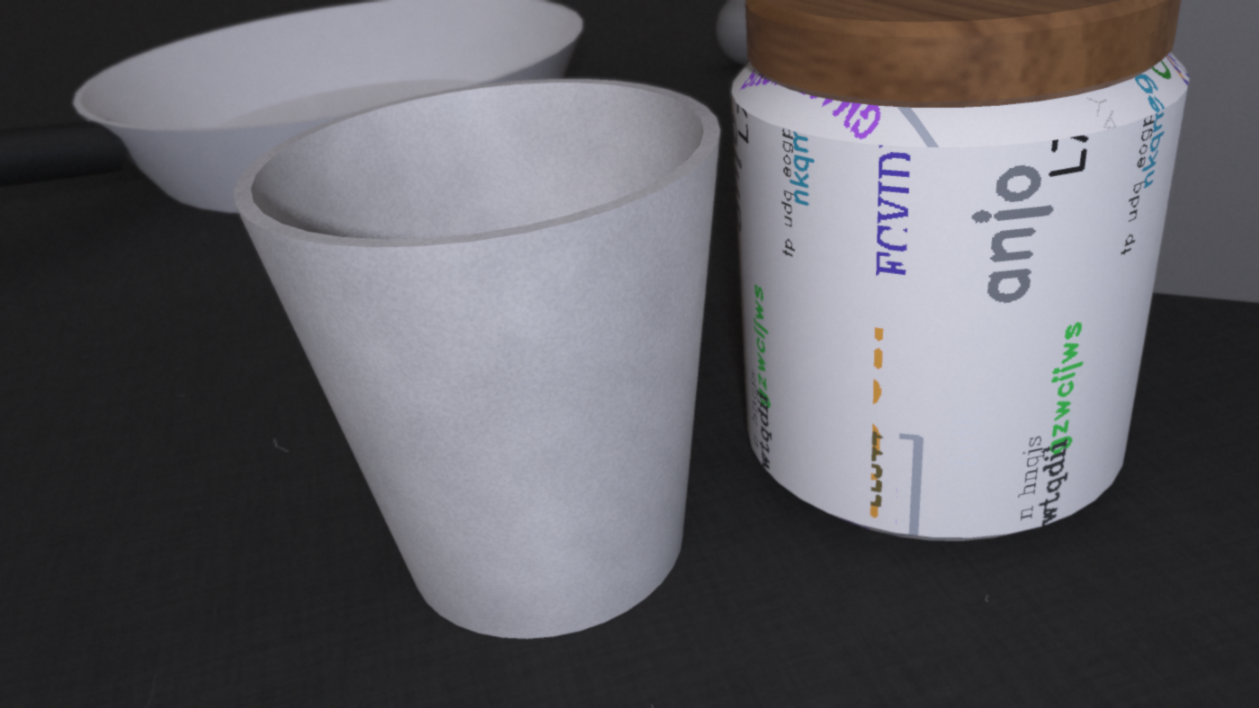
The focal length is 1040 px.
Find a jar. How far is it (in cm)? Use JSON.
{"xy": [950, 250], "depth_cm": 18.9}
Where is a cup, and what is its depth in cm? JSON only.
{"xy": [506, 336], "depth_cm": 16.9}
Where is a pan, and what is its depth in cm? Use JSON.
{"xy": [282, 87], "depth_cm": 59.5}
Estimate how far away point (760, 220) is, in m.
0.21
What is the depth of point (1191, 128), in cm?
29.0
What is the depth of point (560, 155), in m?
0.24
